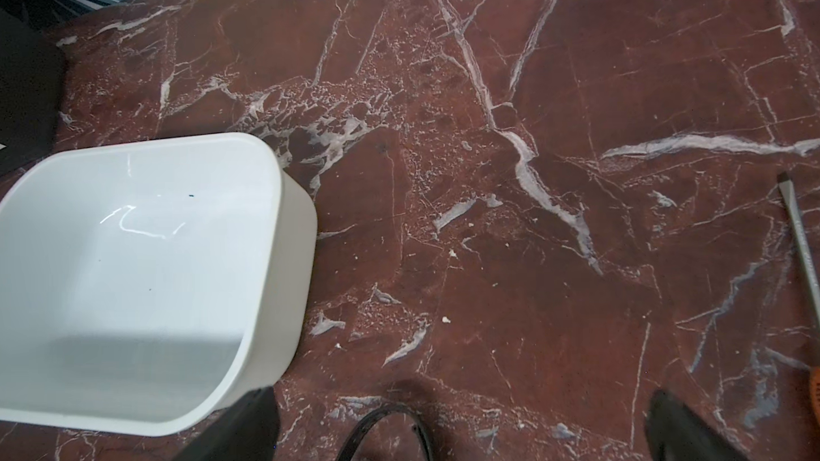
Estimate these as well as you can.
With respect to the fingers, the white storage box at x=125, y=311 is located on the left.
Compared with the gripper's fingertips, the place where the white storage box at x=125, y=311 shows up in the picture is higher.
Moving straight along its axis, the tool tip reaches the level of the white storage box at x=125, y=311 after 16.4 centimetres.
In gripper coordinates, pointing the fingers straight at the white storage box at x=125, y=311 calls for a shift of 25.8 centimetres to the left and 12.4 centimetres down.
